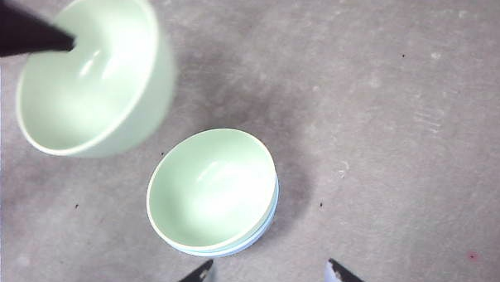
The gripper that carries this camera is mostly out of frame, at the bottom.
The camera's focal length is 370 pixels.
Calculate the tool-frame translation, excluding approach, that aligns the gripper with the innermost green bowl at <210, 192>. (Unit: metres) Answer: Go 0.071 m to the left and 0.081 m down.
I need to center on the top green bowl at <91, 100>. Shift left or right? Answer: I'm going with left.
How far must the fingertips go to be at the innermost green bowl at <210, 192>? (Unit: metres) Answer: Estimated at 0.316 m.
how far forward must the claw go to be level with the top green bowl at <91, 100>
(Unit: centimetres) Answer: The top green bowl at <91, 100>: 26.1 cm.
